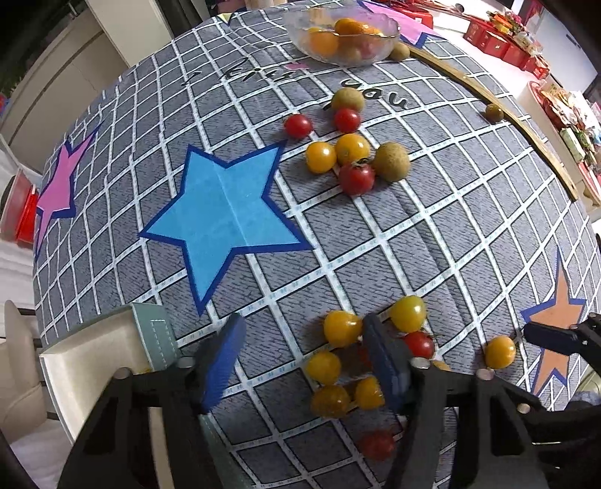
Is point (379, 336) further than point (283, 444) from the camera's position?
No

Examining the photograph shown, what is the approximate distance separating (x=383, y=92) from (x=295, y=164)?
0.120 m

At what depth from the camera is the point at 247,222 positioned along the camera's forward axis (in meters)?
0.150

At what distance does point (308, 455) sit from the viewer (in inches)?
4.51

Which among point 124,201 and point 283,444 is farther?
point 124,201

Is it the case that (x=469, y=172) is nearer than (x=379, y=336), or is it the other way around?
(x=379, y=336)

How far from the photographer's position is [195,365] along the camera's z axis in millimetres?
73

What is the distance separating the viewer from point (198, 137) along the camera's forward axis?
0.559ft

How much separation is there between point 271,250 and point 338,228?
0.147 feet

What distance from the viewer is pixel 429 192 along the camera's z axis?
0.146 m

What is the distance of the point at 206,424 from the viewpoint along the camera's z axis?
0.383 ft

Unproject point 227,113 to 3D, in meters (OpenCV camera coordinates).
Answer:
(-0.068, -0.129, 0.173)

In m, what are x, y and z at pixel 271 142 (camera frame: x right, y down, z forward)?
(-0.024, -0.088, 0.162)

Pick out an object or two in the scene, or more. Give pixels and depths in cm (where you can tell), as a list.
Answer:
- grey checked cloth (431,240): 13.9 cm
- clear glass bowl (390,28)

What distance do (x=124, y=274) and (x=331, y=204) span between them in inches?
6.78

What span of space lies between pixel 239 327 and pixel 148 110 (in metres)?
0.273

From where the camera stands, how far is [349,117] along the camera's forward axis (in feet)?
0.478

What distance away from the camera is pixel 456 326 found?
126 millimetres
